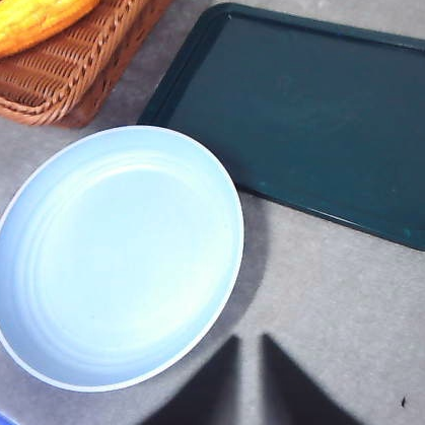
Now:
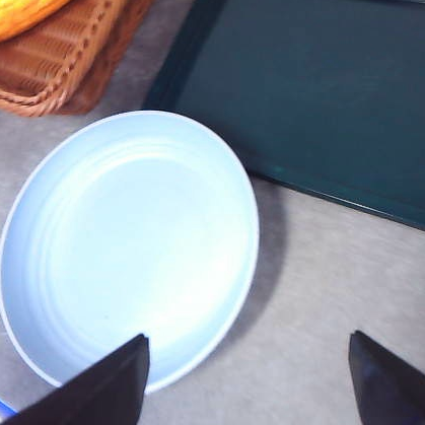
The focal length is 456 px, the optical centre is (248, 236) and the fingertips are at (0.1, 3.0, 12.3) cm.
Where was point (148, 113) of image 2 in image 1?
[144, 128]
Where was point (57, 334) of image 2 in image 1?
[42, 332]
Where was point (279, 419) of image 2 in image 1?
[257, 412]
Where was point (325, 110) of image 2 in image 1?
[306, 133]
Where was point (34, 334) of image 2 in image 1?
[20, 331]
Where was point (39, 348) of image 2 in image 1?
[24, 345]
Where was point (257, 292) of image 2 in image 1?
[239, 295]
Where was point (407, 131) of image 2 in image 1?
[378, 155]
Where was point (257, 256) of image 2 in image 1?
[241, 263]
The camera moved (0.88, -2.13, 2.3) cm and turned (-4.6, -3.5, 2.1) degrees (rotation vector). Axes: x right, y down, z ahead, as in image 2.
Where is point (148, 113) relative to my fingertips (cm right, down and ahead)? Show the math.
Same point in image 1: (144, 128)
Lens distortion: small
With the camera's turn undone = (144, 128) rotated by (4.6, 3.5, -2.1) degrees = (166, 94)
Shift in y = 94 - 113 = -19 px
Pixels from centre = 94 - 236 = -142 px
Depth = (focal length * move down - pixels from centre * move ahead) / shift = (456 * (-2.13) - (-142) * 2.3) / (-19) = (-971.28 - (-326.6)) / (-19) = -644.68 / (-19) = 33.9 cm
Right of the camera = (x - centre x) * depth / focal length = (148 - 248) * 33.9 / 456 = -7.4 cm
Down from the camera = (y - centre y) * depth / focal length = (113 - 236) * 33.9 / 456 = -9.1 cm
From the fingertips = (right, down, depth) - fingertips = (-7.4, -9.1, 33.9) - (0.1, 3.0, 12.3) = (-7.5, -12.1, 21.6) cm
Is that point where the fingertips would close? no
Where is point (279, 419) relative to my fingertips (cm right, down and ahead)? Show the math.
Same point in image 1: (257, 412)
Lens distortion: small
With the camera's turn undone = (257, 412) rotated by (4.6, 3.5, -2.1) degrees = (290, 371)
Shift in y = 371 - 419 = -48 px
Pixels from centre = 371 - 236 = 135 px
Depth = (focal length * move down - pixels from centre * move ahead) / shift = (456 * (-2.13) - 135 * 2.3) / (-48) = (-971.28 - 310.5) / (-48) = -1281.78 / (-48) = 26.7 cm
Right of the camera = (x - centre x) * depth / focal length = (279 - 248) * 26.7 / 456 = 1.8 cm
Down from the camera = (y - centre y) * depth / focal length = (419 - 236) * 26.7 / 456 = 10.7 cm
From the fingertips = (right, down, depth) - fingertips = (1.8, 10.7, 26.7) - (0.1, 3.0, 12.3) = (1.7, 7.7, 14.4) cm
Is that point where the fingertips would close? no
